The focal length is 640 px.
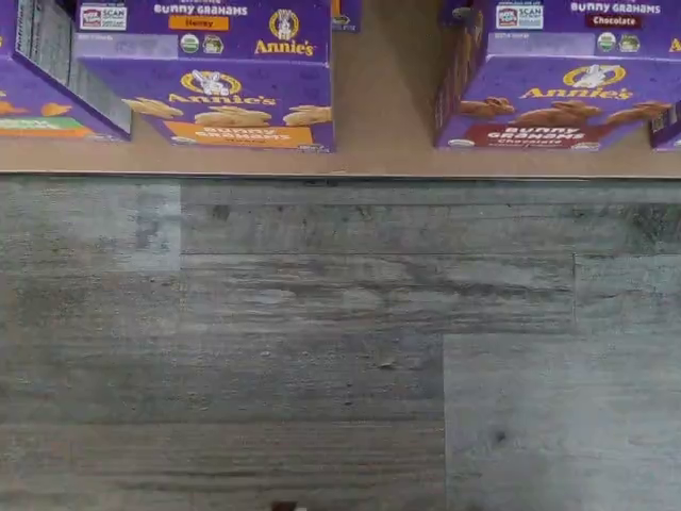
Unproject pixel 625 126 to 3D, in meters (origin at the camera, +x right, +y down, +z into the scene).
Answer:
(0.197, -0.101, 0.462)

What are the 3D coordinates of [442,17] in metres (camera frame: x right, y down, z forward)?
(0.076, -0.206, 0.534)

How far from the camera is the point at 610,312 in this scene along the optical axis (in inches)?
23.86

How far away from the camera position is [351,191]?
61.1 cm

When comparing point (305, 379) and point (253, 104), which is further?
point (305, 379)

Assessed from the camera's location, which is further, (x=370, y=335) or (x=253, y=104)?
(x=370, y=335)

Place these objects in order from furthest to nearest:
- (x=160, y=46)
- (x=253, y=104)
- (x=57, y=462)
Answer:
(x=57, y=462), (x=253, y=104), (x=160, y=46)

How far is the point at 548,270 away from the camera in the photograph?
0.608 m

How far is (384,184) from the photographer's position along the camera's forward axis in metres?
0.612

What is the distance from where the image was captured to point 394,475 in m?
0.595

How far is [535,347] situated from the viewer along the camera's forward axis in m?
0.603

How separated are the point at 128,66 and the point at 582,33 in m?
0.245

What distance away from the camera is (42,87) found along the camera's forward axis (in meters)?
0.395

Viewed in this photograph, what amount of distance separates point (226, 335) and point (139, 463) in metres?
0.139

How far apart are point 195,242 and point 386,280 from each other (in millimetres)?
185

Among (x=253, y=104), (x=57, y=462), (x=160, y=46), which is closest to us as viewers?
(x=160, y=46)

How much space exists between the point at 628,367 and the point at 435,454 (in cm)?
19.7

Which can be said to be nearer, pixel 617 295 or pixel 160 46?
pixel 160 46

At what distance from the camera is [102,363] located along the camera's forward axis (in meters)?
0.599

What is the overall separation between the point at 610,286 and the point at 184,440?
0.422m

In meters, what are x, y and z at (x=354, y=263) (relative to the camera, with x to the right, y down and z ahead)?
(0.005, -0.004, 0.607)

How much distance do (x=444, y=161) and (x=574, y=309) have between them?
19.4 cm

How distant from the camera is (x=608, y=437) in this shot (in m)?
0.598
